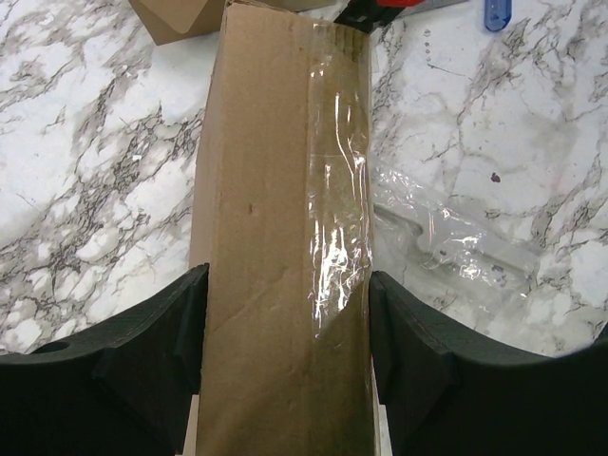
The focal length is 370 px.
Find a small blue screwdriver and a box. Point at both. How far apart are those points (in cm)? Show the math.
Small blue screwdriver: at (497, 19), depth ~ 34.5 cm
Box: at (281, 214), depth ~ 13.7 cm
Offset across the image ~ 27.0 cm
Depth offset = 34.5 - 13.7 = 20.8 cm
Distance = sqrt(offset across the image**2 + depth offset**2) = sqrt(27.0**2 + 20.8**2) = 34.1 cm
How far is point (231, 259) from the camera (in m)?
0.129
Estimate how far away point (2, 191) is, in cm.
33.1
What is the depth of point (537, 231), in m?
0.317
